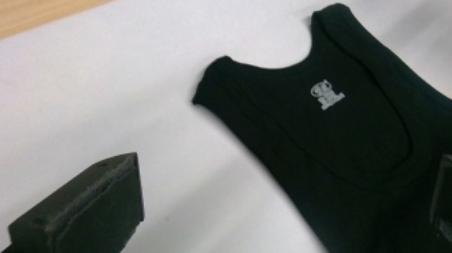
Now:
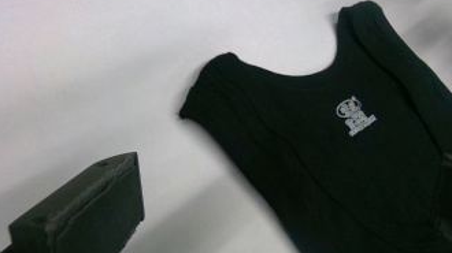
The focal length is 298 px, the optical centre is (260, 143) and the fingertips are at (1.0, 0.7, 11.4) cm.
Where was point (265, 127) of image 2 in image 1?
[255, 107]
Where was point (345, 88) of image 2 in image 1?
[318, 74]
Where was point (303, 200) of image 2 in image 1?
[287, 158]
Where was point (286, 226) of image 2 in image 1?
[280, 181]
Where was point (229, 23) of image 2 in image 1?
[224, 34]
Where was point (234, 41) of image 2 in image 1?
[229, 46]
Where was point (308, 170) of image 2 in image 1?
[289, 136]
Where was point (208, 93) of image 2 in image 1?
[212, 86]
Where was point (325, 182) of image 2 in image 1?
[303, 144]
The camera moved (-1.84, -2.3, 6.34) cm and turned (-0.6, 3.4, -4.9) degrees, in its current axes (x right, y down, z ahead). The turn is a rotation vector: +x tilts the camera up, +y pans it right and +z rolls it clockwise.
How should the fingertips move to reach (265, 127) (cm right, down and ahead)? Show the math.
Same point in image 1: (255, 107)
Lens distortion: small
With the camera's turn undone = (255, 107) rotated by (0.6, -3.4, 4.9) degrees = (241, 103)
Disparity in x = 241 - 265 = -24 px
Pixels from centre = 241 - 260 = -19 px
Depth = (focal length * move right - pixels from centre * move ahead) / disparity = (298 * (-1.84) - (-19) * 6.34) / (-24) = (-548.32 - (-120.46)) / (-24) = -427.86 / (-24) = 17.8 cm
Right of the camera = (x - centre x) * depth / focal length = (265 - 260) * 17.8 / 298 = 0.3 cm
Down from the camera = (y - centre y) * depth / focal length = (127 - 143) * 17.8 / 298 = -1.0 cm
From the fingertips = (right, down, depth) - fingertips = (0.3, -1.0, 17.8) - (1.0, 0.7, 11.4) = (-0.7, -1.7, 6.4) cm
Between the fingers? no
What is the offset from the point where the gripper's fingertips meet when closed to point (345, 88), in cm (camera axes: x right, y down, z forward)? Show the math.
Same point in image 1: (318, 74)
Lens distortion: small
With the camera's turn undone = (318, 74) rotated by (0.6, -3.4, 4.9) degrees = (306, 76)
Disparity in x = 306 - 345 = -39 px
Pixels from centre = 306 - 260 = 46 px
Depth = (focal length * move right - pixels from centre * move ahead) / disparity = (298 * (-1.84) - 46 * 6.34) / (-39) = (-548.32 - 291.64) / (-39) = -839.96 / (-39) = 21.5 cm
Right of the camera = (x - centre x) * depth / focal length = (345 - 260) * 21.5 / 298 = 6.1 cm
Down from the camera = (y - centre y) * depth / focal length = (88 - 143) * 21.5 / 298 = -4.0 cm
From the fingertips = (right, down, depth) - fingertips = (6.1, -4.0, 21.5) - (1.0, 0.7, 11.4) = (5.1, -4.7, 10.1) cm
Between the fingers? no
